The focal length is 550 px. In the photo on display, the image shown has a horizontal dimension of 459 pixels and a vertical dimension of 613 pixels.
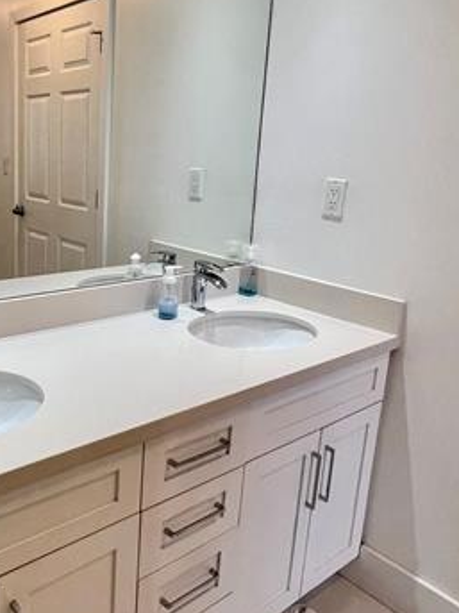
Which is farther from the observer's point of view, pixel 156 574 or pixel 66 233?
pixel 66 233

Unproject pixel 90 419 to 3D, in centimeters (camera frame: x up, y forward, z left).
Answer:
(-20, 100, 26)

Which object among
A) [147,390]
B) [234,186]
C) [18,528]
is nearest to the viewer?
[18,528]

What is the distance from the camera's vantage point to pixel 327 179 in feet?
5.82

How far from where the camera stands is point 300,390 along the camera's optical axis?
1.42 meters

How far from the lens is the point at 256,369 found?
52.7 inches

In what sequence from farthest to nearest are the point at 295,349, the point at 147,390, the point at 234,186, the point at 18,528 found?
the point at 234,186 → the point at 295,349 → the point at 147,390 → the point at 18,528

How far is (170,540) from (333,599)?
36.1 inches

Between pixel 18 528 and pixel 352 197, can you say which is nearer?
pixel 18 528

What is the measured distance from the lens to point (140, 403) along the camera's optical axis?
110cm

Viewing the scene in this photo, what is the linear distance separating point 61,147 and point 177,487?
0.99 metres

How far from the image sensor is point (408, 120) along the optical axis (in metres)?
1.59

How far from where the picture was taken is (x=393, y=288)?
170 cm

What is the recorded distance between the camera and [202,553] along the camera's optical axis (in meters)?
1.26

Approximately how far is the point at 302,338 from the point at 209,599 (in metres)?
0.75

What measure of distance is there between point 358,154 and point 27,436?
1.25 m

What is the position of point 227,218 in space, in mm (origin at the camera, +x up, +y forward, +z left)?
(319, 1977, 24)

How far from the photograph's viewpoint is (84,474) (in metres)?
0.96

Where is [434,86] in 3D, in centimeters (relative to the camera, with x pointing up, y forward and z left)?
(58, 153, -52)

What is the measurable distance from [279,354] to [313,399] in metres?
0.14

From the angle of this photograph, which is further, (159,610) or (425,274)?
(425,274)

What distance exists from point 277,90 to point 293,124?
136 millimetres

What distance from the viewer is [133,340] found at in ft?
4.78
